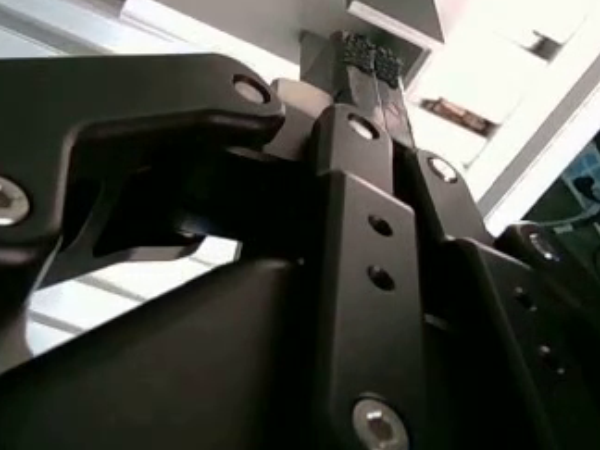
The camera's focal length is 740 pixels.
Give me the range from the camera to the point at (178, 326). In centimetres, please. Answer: 7.9 cm
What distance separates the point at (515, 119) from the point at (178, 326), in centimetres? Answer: 24.4 cm
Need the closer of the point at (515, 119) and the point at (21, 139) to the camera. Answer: the point at (21, 139)
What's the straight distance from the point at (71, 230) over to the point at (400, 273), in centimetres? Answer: 4.4 cm
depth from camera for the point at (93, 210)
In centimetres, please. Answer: 9.9 cm
